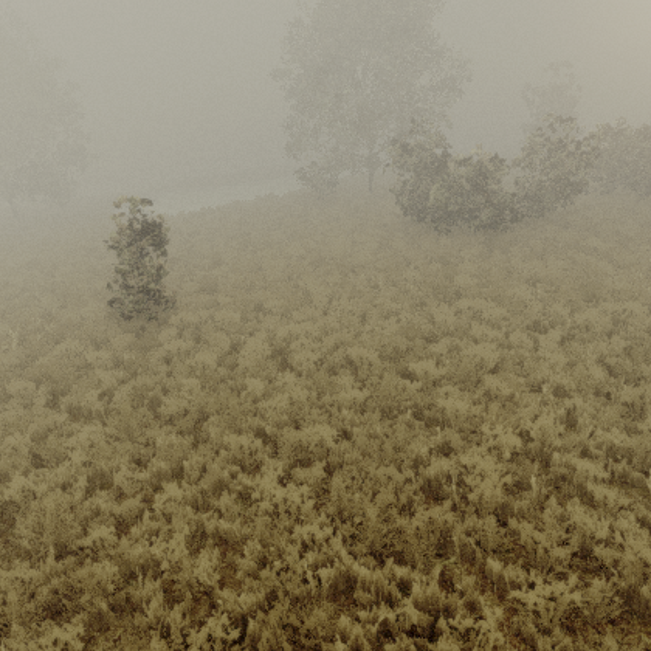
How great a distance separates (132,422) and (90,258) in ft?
53.0

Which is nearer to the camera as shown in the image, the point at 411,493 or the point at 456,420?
the point at 411,493

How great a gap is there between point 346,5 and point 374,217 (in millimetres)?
13761

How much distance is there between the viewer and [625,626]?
5.35 metres

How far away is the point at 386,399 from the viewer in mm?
8842

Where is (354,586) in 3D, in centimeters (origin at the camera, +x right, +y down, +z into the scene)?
(28, 284, 580)

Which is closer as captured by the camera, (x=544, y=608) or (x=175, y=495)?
(x=544, y=608)

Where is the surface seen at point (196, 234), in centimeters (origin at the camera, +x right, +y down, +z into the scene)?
(-689, -483, 2532)

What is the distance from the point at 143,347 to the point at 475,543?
810 centimetres

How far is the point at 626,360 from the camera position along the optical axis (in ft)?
30.6

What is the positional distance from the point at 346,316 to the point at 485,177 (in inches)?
390

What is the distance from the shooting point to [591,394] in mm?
8739

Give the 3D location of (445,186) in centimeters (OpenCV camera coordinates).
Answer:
(450, -534, 1912)

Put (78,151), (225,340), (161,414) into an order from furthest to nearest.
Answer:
1. (78,151)
2. (225,340)
3. (161,414)

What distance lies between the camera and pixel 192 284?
626 inches

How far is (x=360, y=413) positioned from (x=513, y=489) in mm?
2988

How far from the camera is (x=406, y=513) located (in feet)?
20.9

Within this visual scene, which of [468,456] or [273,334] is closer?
[468,456]

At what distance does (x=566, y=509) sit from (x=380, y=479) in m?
2.28

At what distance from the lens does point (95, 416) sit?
30.0 ft

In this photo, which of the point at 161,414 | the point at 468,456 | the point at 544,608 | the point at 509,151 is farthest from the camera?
the point at 509,151

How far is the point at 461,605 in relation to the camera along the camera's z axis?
17.4 feet
